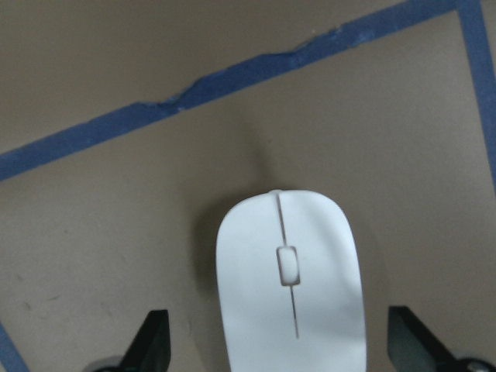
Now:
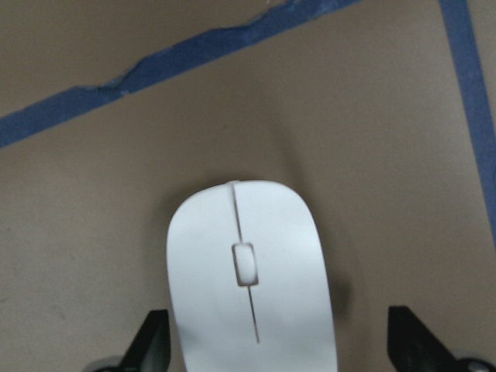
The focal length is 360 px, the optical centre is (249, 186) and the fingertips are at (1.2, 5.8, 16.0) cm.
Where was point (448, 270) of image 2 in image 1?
[464, 275]
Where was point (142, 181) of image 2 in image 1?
[192, 189]
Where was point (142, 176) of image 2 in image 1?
[193, 184]
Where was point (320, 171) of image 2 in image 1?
[353, 182]
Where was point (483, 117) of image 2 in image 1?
out of view
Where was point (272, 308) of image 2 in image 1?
[312, 306]
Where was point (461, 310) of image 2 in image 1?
[474, 312]
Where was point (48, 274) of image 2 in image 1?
[99, 273]
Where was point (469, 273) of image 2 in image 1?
[482, 278]
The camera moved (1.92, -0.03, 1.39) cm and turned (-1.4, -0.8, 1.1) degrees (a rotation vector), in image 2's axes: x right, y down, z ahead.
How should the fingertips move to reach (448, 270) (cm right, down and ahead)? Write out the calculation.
Same point in image 1: (464, 275)
Lens distortion: small
Corrected for the turn = (464, 275) rotated by (1.4, 0.8, -1.1) degrees = (471, 262)
Shift in x = 471 - 448 = 23 px
Pixels from centre = 471 - 249 = 222 px
Depth = (focal length · move right - pixels from centre · move ahead) / shift = (360 · 1.92 - 222 · 1.39) / 23 = (691.2 - 308.58) / 23 = 382.62 / 23 = 16.6 cm
Right of the camera = (x - centre x) · depth / focal length = (448 - 249) · 16.6 / 360 = 9.2 cm
Down from the camera = (y - centre y) · depth / focal length = (270 - 186) · 16.6 / 360 = 3.9 cm
From the fingertips = (right, down, depth) - fingertips = (9.2, 3.9, 16.6) - (1.2, 5.8, 16.0) = (8.0, -1.9, 0.6) cm
Would closing now pinch that exact spot? no
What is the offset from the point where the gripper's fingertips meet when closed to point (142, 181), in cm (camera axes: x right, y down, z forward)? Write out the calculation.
Same point in image 1: (192, 189)
Lens distortion: small
Corrected for the turn = (192, 189) rotated by (1.4, 0.8, -1.1) degrees = (197, 181)
Shift in x = 197 - 142 = 55 px
Pixels from centre = 197 - 249 = -52 px
Depth = (focal length · move right - pixels from centre · move ahead) / shift = (360 · 1.92 - (-52) · 1.39) / 55 = (691.2 - (-72.28)) / 55 = 763.48 / 55 = 13.9 cm
Right of the camera = (x - centre x) · depth / focal length = (142 - 249) · 13.9 / 360 = -4.1 cm
Down from the camera = (y - centre y) · depth / focal length = (181 - 186) · 13.9 / 360 = -0.2 cm
From the fingertips = (right, down, depth) - fingertips = (-4.1, -0.2, 13.9) - (1.2, 5.8, 16.0) = (-5.3, -6.0, -2.1) cm
Would closing now pinch that exact spot? no
